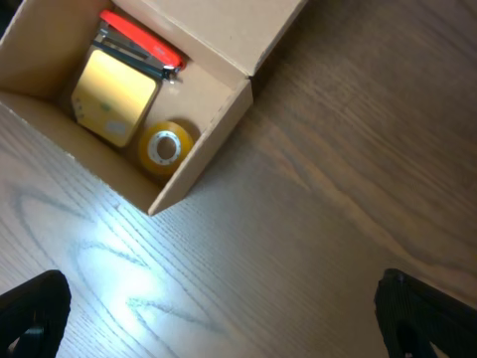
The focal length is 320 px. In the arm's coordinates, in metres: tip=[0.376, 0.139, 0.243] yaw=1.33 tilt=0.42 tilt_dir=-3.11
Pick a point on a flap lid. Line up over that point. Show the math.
Flap lid: pixel (238, 26)
Spot straight below the gripper: (246, 205)
Gap right in the image ≈ -0.004 m
Gap up in the image ≈ 0.142 m
Image right, in the arm's axes = (cos(yaw), sin(yaw)) = (cos(1.33), sin(1.33)) = (0.238, 0.971)
Image up, in the arm's axes = (-sin(yaw), cos(yaw)) = (-0.971, 0.238)
Move = gap right · image right + gap up · image up = -0.004 · (0.238, 0.971) + 0.142 · (-0.971, 0.238) = (-0.139, 0.030) m
New position = tip + move = (0.376, 0.139) + (-0.139, 0.030) = (0.237, 0.169) m
Distance to move = √((-0.139)² + 0.030²) = 0.142 m
Lined up already (within 0.02 m)? 0.142 ≥ 0.02, so no
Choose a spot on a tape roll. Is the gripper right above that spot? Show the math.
Tape roll: pixel (166, 132)
Spot straight below the gripper: (246, 205)
Gap right in the image ≈ -0.083 m
Gap up in the image ≈ 0.075 m
Image right, in the arm's axes = (cos(yaw), sin(yaw)) = (cos(1.33), sin(1.33)) = (0.238, 0.971)
Image up, in the arm's axes = (-sin(yaw), cos(yaw)) = (-0.971, 0.238)
Move = gap right · image right + gap up · image up = -0.083 · (0.238, 0.971) + 0.075 · (-0.971, 0.238) = (-0.093, -0.063) m
New position = tip + move = (0.376, 0.139) + (-0.093, -0.063) = (0.283, 0.076) m
Distance to move = √((-0.093)² + (-0.063)²) = 0.112 m
Lined up (within 0.02 m)? 0.112 ≥ 0.02, so no
